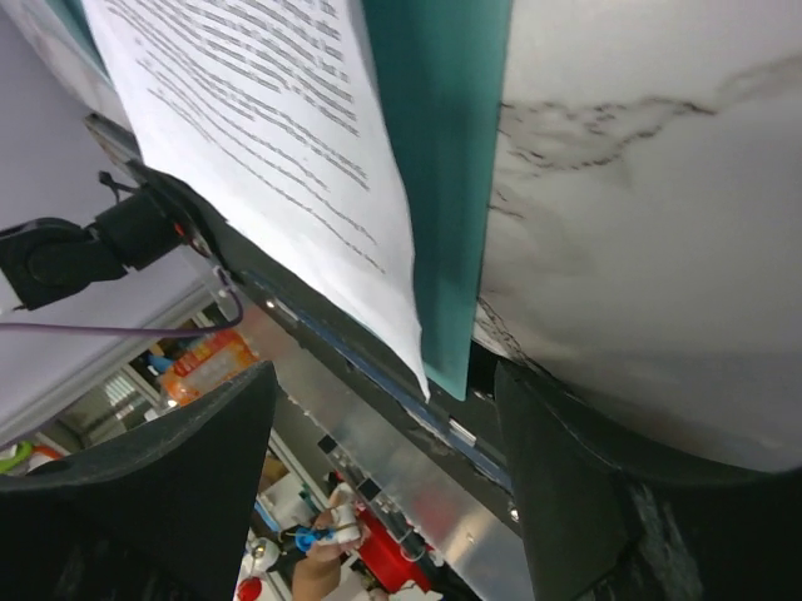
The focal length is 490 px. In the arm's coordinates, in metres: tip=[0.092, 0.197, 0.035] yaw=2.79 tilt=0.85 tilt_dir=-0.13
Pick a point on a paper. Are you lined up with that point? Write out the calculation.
Paper: at (248, 97)
Going straight down, the gripper lands at: (440, 321)
Error right in the picture: about -0.080 m
Error up in the picture: about 0.043 m
Picture right, in the arm's axes = (cos(yaw), sin(yaw)) = (cos(2.79), sin(2.79)) = (-0.939, 0.344)
Picture up, in the arm's axes = (-sin(yaw), cos(yaw)) = (-0.344, -0.939)
Move = error right * picture right + error up * picture up = -0.080 * (-0.939, 0.344) + 0.043 * (-0.344, -0.939) = (0.060, -0.068) m
Target = tip + move = (0.092, 0.197) + (0.060, -0.068) = (0.152, 0.129) m
Distance to move = sqrt(0.060^2 + (-0.068)^2) = 0.091 m
Lined up (within 0.02 m)? 0.091 >= 0.02, so no
